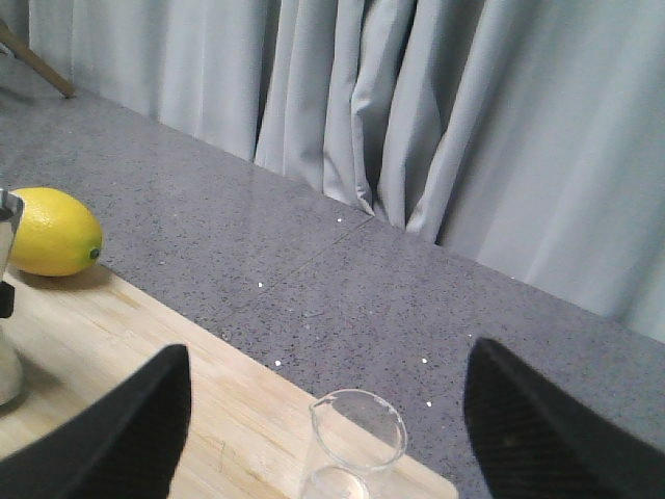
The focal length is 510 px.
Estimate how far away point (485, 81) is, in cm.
53.2
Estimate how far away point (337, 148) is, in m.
0.648
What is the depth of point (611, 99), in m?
0.492
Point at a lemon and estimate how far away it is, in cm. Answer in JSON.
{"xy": [58, 234], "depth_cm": 36.8}
